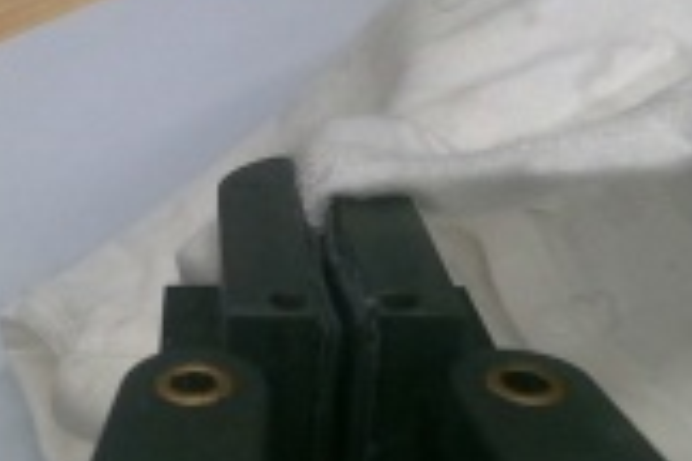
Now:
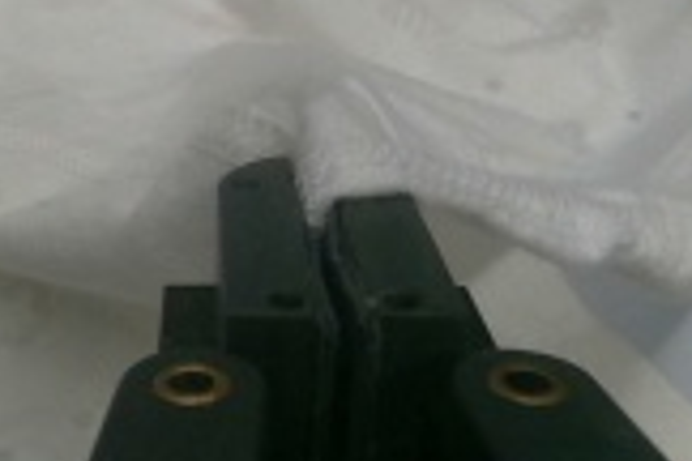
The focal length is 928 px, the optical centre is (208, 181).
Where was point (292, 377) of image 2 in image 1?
on the gripper
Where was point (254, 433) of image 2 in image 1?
on the gripper
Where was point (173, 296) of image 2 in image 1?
on the gripper
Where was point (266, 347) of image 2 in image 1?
on the gripper
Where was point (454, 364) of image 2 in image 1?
on the gripper
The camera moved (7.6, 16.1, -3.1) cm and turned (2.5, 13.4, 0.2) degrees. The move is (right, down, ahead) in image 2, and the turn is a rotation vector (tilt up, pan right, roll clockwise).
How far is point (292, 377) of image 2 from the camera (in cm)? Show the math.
Match in image 1: it moves with the camera, so can't triangulate
Depth by eye ≈ 7.8 cm
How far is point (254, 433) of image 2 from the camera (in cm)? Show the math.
Match in image 1: it moves with the camera, so can't triangulate
Depth by eye ≈ 6.6 cm
